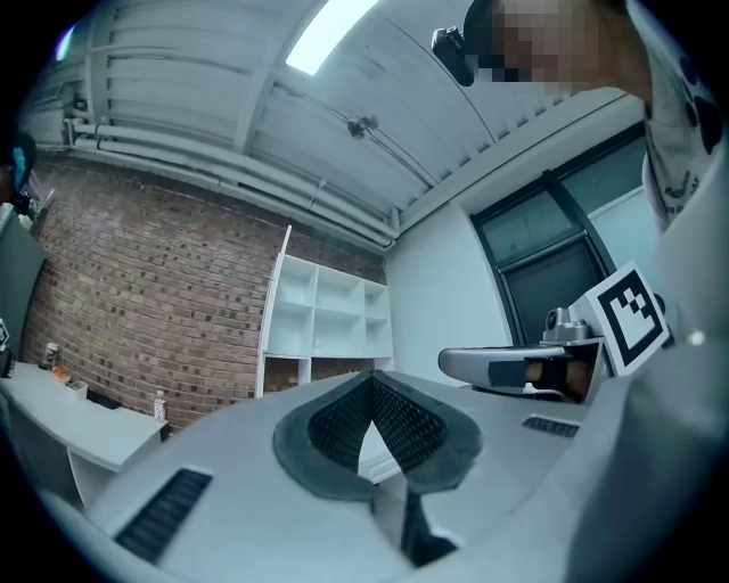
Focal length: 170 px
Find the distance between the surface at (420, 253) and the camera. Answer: about 1753 mm
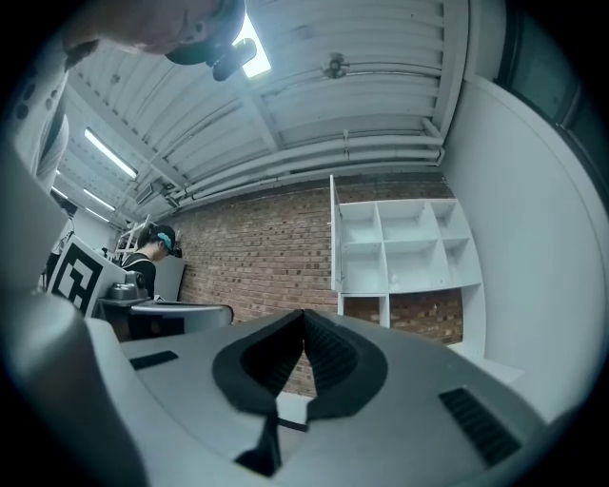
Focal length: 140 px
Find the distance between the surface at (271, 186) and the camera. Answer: about 1763 mm
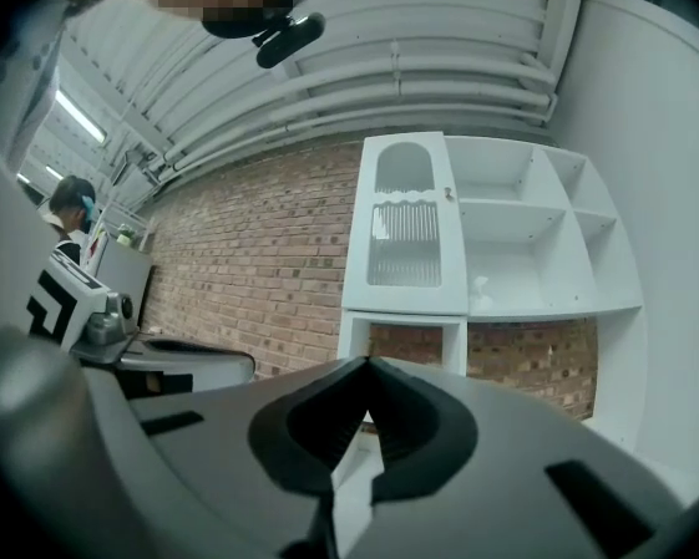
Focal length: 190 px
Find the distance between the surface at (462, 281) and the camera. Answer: about 386 mm
